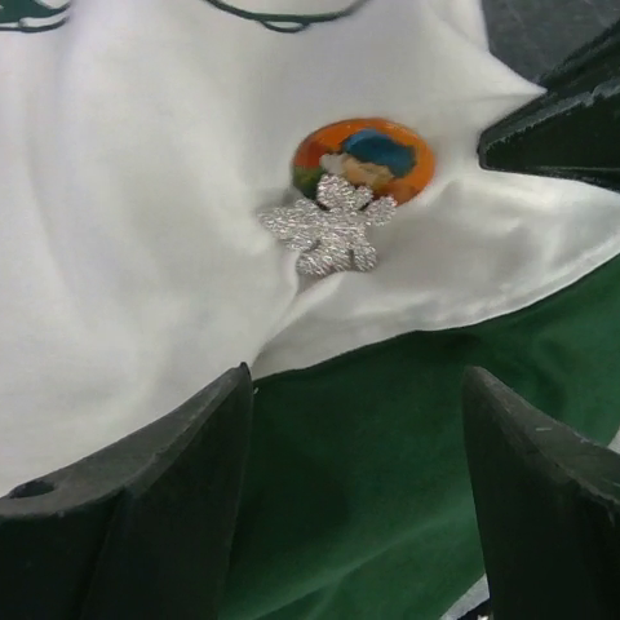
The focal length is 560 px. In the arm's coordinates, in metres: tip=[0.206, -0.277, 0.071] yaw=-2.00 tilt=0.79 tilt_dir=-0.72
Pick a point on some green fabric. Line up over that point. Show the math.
Green fabric: pixel (357, 545)
Where the gripper would land: (324, 351)
Gap right in the picture ~ 0.005 m
Gap up in the picture ~ -0.059 m
Picture right, in the arm's axes = (cos(yaw), sin(yaw)) = (cos(-2.00), sin(-2.00)) = (-0.416, -0.909)
Picture up, in the arm's axes = (-sin(yaw), cos(yaw)) = (0.909, -0.416)
Move = gap right * picture right + gap up * picture up = 0.005 * (-0.416, -0.909) + (-0.059) * (0.909, -0.416) = (-0.056, 0.020) m
Goal = tip + move = (0.206, -0.277) + (-0.056, 0.020) = (0.150, -0.257) m
Length of the move = sqrt((-0.056)**2 + 0.020**2) = 0.059 m
Lined up already (within 0.02 m)? 0.059 >= 0.02, so no
